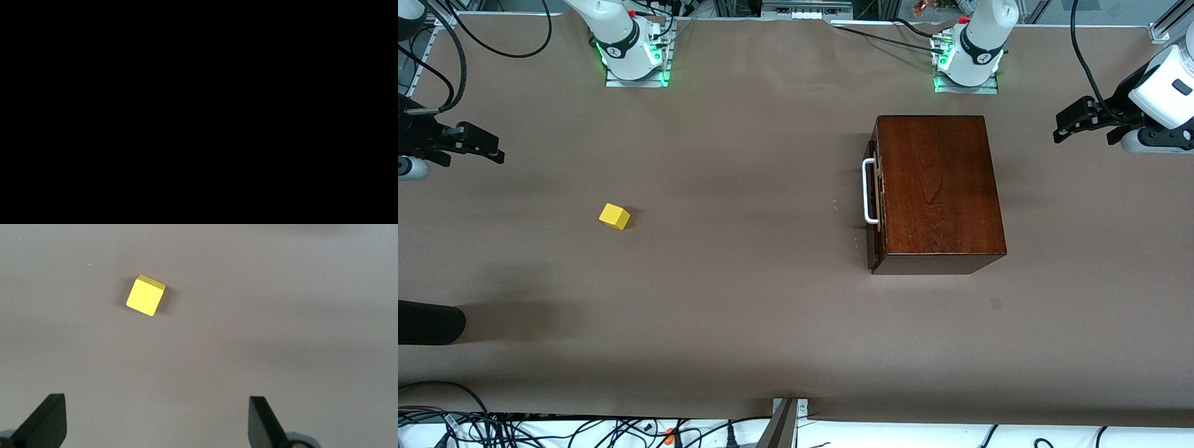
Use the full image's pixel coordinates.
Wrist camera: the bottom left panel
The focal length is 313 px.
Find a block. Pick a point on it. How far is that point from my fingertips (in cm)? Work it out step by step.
Where the fingertips would meet: at (160, 404), depth ~ 16.4 cm
Block: at (145, 295), depth ~ 51.6 cm
Ahead = object depth - fingertip depth = 51.6 - 16.4 = 35.2 cm
Right of the fingertips ~ -4.8 cm
Down from the fingertips ~ -5.2 cm
Distance = sqrt(ahead**2 + right**2 + down**2) = sqrt(35.2**2 + (-4.8)**2 + (-5.2)**2) = 35.9 cm
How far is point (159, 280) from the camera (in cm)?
56.0
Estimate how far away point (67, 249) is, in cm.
55.4
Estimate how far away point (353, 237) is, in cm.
53.3
